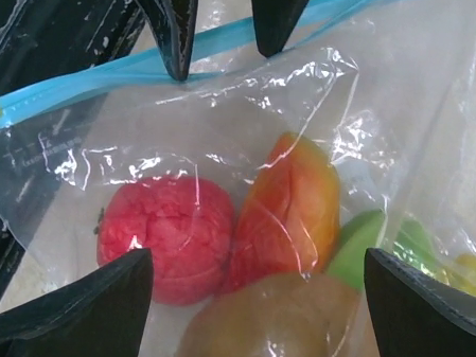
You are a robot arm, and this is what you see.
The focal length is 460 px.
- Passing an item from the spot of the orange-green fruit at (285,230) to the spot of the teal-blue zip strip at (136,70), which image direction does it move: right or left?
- Left.
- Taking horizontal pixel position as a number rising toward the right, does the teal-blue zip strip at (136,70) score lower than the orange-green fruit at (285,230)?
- Yes.
